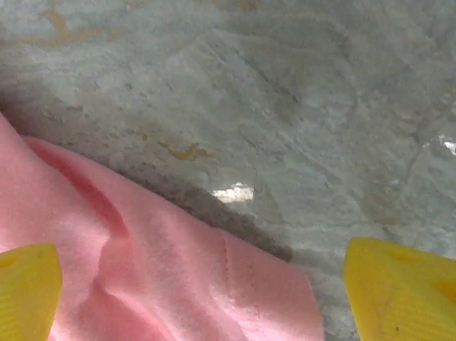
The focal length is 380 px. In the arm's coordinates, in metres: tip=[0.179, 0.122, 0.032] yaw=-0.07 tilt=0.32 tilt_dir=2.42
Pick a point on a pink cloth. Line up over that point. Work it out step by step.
Pink cloth: at (156, 278)
Going straight down, the gripper lands at: (216, 226)
Gap right in the picture ≈ -0.015 m
Gap up in the picture ≈ -0.012 m
Picture right, in the arm's axes = (cos(yaw), sin(yaw)) = (cos(-0.07), sin(-0.07)) = (0.998, -0.070)
Picture up, in the arm's axes = (-sin(yaw), cos(yaw)) = (0.070, 0.998)
Move = gap right × picture right + gap up × picture up = -0.015 × (0.998, -0.070) + (-0.012) × (0.070, 0.998) = (-0.016, -0.011) m
Target = tip + move = (0.179, 0.122) + (-0.016, -0.011) = (0.163, 0.111) m
Distance to move = √((-0.016)² + (-0.011)²) = 0.019 m
Lined up before the move (within 0.02 m)? 0.019 < 0.02, so yes
